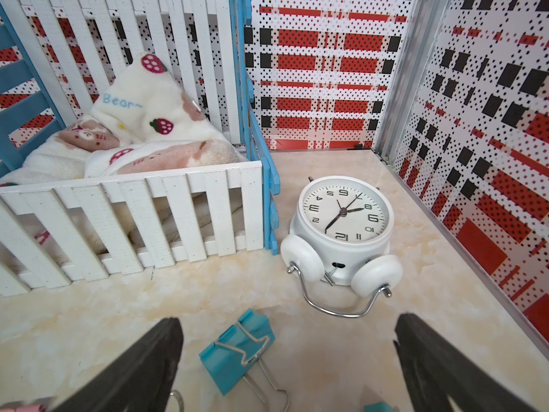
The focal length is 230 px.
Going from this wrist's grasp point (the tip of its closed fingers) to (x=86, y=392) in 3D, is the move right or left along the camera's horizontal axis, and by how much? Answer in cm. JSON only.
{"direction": "left", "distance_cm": 5.5}

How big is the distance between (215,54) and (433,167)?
41.4 centimetres

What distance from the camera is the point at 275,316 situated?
8.37 inches

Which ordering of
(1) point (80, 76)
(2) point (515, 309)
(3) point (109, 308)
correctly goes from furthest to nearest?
(1) point (80, 76), (2) point (515, 309), (3) point (109, 308)

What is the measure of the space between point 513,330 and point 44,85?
638 millimetres

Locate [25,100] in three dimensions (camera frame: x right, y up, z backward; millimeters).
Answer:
(-335, 133, -327)

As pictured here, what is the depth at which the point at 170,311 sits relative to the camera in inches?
8.50

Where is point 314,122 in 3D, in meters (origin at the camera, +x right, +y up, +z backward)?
(0.085, 0.163, -0.475)

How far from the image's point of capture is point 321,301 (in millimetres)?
223

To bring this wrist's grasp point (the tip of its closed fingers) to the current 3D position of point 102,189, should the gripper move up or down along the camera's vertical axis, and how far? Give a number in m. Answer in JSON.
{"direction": "up", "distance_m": 0.062}

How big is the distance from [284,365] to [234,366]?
41 millimetres

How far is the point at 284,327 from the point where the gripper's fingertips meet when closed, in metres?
0.12

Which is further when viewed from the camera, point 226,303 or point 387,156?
point 387,156

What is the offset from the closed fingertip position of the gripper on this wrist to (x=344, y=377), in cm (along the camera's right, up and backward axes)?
(4.9, -7.4, -8.2)

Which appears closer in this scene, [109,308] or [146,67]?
[109,308]

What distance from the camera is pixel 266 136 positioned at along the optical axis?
487mm

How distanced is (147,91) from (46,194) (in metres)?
0.22

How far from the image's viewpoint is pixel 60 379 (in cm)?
17.9

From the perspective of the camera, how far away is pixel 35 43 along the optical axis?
32.8 cm

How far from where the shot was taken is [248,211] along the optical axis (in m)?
0.23

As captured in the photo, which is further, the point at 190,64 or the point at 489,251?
the point at 190,64

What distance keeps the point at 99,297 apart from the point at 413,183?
51.2cm

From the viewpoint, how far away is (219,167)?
20.1 cm

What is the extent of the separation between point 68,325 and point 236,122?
1.149 feet

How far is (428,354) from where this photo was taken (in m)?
0.08

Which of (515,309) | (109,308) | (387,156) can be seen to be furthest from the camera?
(387,156)

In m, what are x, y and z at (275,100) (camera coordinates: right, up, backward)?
(0.003, 0.193, -0.448)
